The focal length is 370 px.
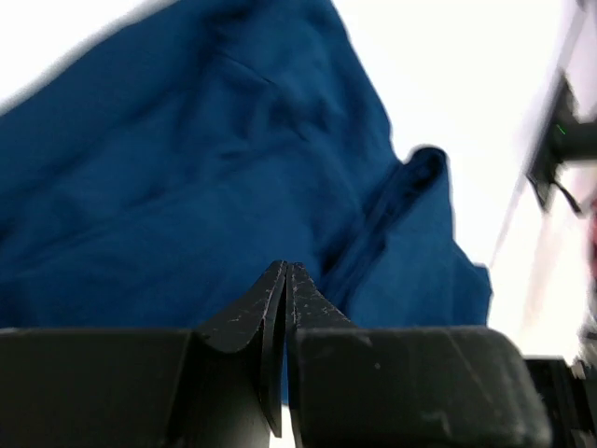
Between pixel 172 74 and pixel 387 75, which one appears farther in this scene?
pixel 387 75

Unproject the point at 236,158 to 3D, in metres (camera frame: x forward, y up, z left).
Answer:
(0.175, 0.034, 0.031)

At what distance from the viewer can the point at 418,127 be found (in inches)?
12.03

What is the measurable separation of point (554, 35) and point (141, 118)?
61.2 cm

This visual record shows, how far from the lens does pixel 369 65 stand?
0.848 ft

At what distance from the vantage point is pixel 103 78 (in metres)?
0.139

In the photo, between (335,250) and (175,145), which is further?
(335,250)

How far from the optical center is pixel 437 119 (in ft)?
1.062

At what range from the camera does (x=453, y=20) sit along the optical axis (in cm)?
33.1

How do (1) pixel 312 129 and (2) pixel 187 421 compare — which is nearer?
(2) pixel 187 421

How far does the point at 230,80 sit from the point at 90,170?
0.074 m

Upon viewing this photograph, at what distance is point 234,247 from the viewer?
17.6 centimetres

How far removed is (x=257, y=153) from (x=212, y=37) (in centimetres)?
5.6

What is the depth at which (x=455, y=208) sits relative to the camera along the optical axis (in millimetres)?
359

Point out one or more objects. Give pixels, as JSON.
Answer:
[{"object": "cloth", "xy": [187, 187]}]

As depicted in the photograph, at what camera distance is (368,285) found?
0.806 feet

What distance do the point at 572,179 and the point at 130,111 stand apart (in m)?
0.728

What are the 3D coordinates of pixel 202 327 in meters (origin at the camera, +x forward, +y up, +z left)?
(0.082, -0.022, 0.022)
